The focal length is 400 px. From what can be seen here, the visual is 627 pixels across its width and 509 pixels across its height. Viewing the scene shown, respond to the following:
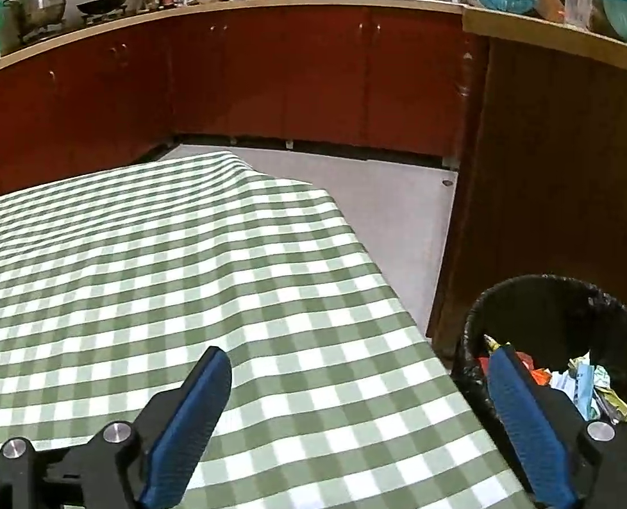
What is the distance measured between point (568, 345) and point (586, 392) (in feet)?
0.271

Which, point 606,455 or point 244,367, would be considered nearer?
point 606,455

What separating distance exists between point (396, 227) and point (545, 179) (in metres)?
0.851

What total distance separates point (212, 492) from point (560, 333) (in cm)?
38.8

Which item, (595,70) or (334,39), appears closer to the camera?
(595,70)

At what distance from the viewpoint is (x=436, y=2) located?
50.82 inches

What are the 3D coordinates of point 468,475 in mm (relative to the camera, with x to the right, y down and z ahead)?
(76, 115, 169)

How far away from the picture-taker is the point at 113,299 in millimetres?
289

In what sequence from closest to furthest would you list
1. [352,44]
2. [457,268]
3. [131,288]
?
[131,288]
[457,268]
[352,44]

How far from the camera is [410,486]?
6.66 inches

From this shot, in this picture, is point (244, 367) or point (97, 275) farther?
point (97, 275)

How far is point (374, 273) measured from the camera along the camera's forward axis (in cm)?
29.8

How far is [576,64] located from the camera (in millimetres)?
428

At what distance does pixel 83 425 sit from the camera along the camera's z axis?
0.199 meters

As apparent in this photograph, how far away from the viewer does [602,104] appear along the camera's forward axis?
1.459 ft

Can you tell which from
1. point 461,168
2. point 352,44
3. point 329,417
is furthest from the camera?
point 352,44

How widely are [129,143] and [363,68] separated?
3.730 feet

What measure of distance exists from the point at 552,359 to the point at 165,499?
44.1cm

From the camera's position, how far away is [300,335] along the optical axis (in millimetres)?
249

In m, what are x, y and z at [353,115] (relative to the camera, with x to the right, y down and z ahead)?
(0.172, -0.631, 1.716)

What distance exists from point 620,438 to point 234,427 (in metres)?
0.189

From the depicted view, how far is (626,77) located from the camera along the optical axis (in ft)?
1.319

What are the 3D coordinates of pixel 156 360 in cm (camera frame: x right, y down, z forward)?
(-10.6, 6.9, 24.1)
